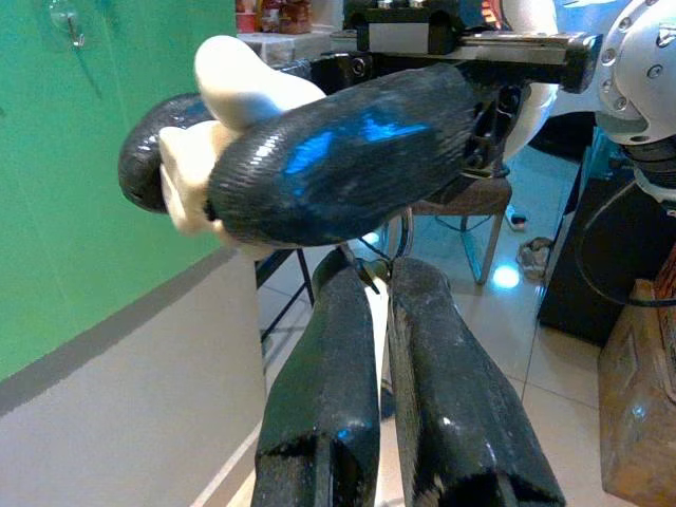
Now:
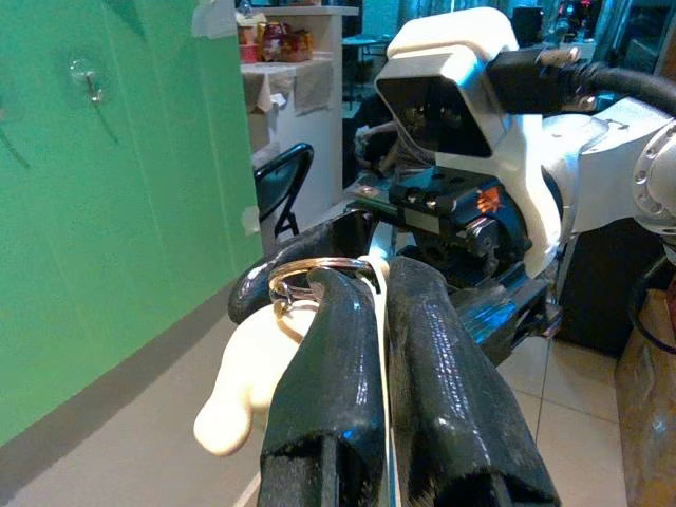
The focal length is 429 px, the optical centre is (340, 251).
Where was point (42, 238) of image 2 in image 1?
[17, 188]
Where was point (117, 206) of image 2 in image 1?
[99, 161]
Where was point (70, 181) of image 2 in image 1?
[48, 130]
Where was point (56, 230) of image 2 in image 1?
[32, 182]
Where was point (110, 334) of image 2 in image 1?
[89, 295]
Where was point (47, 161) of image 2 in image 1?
[22, 106]
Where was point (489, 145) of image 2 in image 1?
moved
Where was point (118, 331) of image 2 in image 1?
[98, 292]
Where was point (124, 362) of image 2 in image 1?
[104, 326]
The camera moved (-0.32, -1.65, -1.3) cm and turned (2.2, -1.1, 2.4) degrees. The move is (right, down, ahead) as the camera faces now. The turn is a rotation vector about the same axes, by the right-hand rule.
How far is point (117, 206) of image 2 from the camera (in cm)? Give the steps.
Match in image 1: (99, 161)
Lens distortion: small
Without the rotation = (99, 161) rotated by (-2.2, 1.1, -2.4) degrees = (108, 189)
Disparity in y = 189 - 206 = -17 px
Pixels from centre = 189 - 251 = -62 px
Depth = (focal length * move down - pixels from centre * move ahead) / disparity = (429 * (-1.65) - (-62) * (-1.3)) / (-17) = (-707.85 - 80.6) / (-17) = -788.45 / (-17) = 46.4 cm
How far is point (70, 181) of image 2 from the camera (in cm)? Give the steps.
Match in image 1: (48, 130)
Lens distortion: small
Without the rotation = (48, 130) rotated by (-2.2, 1.1, -2.4) degrees = (58, 161)
Disparity in y = 161 - 181 = -20 px
Pixels from centre = 161 - 251 = -90 px
Depth = (focal length * move down - pixels from centre * move ahead) / disparity = (429 * (-1.65) - (-90) * (-1.3)) / (-20) = (-707.85 - 117) / (-20) = -824.85 / (-20) = 41.2 cm
